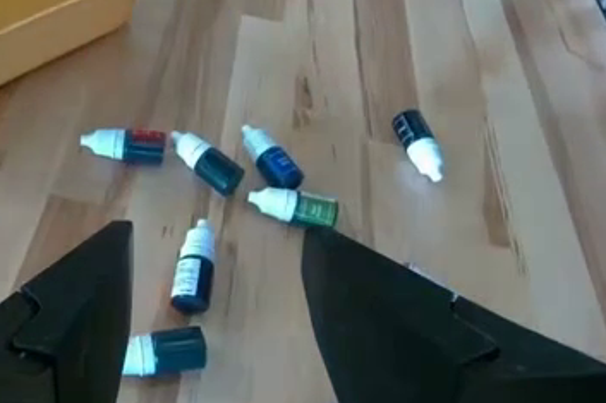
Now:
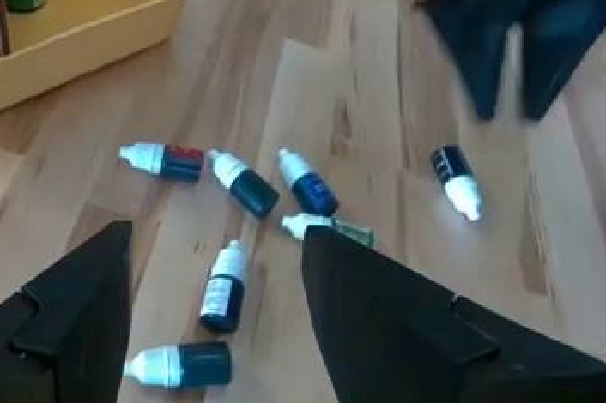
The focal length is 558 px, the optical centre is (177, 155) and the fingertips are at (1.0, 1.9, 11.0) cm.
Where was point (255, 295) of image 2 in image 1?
[226, 274]
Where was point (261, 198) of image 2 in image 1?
[226, 175]
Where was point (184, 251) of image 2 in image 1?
[152, 234]
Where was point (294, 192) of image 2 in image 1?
[258, 168]
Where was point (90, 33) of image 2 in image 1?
[43, 22]
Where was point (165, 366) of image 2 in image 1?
[139, 355]
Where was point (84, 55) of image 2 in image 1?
[41, 46]
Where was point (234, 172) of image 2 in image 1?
[197, 151]
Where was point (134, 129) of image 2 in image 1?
[95, 116]
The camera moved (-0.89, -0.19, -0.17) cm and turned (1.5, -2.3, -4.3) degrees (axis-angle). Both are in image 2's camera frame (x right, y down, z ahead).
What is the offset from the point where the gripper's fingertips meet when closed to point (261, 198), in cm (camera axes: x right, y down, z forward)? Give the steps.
Same point in image 1: (226, 175)
Lens distortion: small, but the shift is too small to rely on once the turn is undone
Depth by eye ≈ 31.5 cm
Right of the camera = (x - centre x) * depth / focal length = (261 - 177) * 31.5 / 558 = 4.7 cm
Down from the camera = (y - centre y) * depth / focal length = (198 - 155) * 31.5 / 558 = 2.4 cm
Offset = (right, down, depth) - fingertips = (4.7, 2.4, 31.5) - (1.0, 1.9, 11.0) = (3.7, 0.5, 20.5) cm
Is that point where the fingertips would close? no
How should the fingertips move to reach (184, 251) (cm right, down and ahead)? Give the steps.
Same point in image 1: (152, 234)
Lens distortion: small
Corrected for the turn = (152, 234) rotated by (-1.5, 2.3, 4.3) degrees = (168, 248)
Parallax in x = 168 - 184 = -16 px
Pixels from centre = 168 - 177 = -9 px
Depth = (focal length * move right - pixels from centre * move ahead) / parallax = (558 * (-0.89) - (-9) * (-0.17)) / (-16) = (-496.62 - 1.53) / (-16) = -498.15 / (-16) = 31.1 cm
Right of the camera = (x - centre x) * depth / focal length = (184 - 177) * 31.1 / 558 = 0.4 cm
Down from the camera = (y - centre y) * depth / focal length = (251 - 155) * 31.1 / 558 = 5.4 cm
Offset = (right, down, depth) - fingertips = (0.4, 5.4, 31.1) - (1.0, 1.9, 11.0) = (-0.6, 3.5, 20.1) cm
Is that point where the fingertips would close? no
